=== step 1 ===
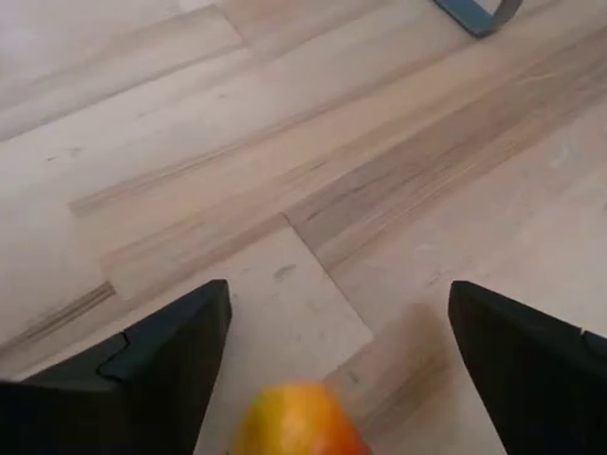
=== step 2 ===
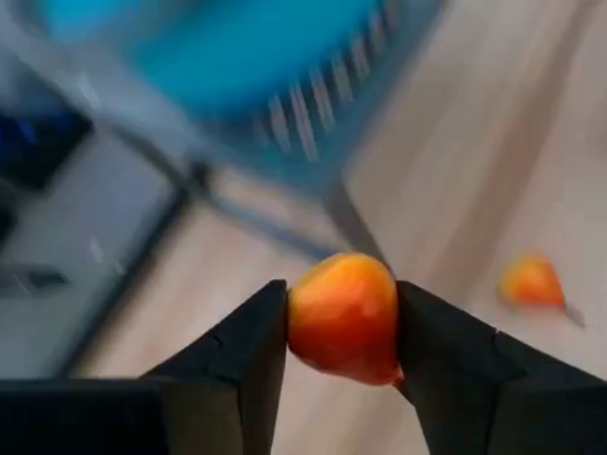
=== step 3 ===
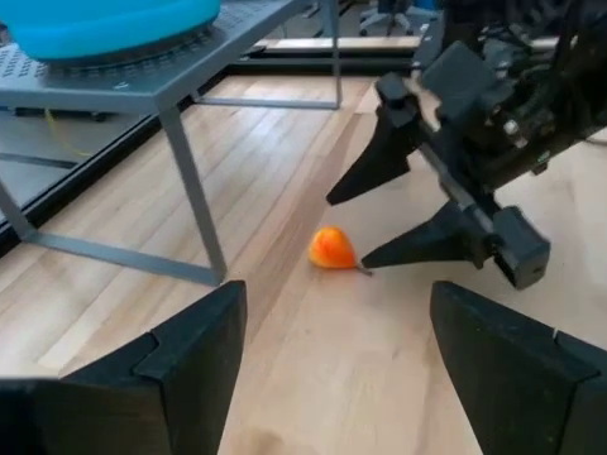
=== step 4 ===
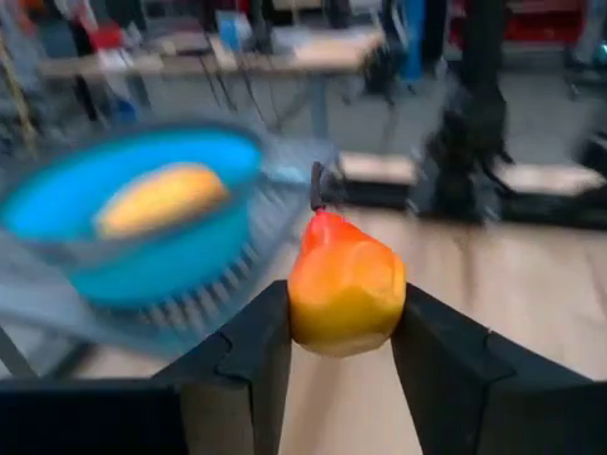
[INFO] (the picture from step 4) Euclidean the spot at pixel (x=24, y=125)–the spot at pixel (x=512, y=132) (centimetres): 334
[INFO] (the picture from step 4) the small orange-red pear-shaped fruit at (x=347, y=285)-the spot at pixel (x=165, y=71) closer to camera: small orange-red pear-shaped fruit at (x=347, y=285)
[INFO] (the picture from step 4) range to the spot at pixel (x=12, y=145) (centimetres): 291
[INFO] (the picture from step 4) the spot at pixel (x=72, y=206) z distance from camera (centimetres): 33
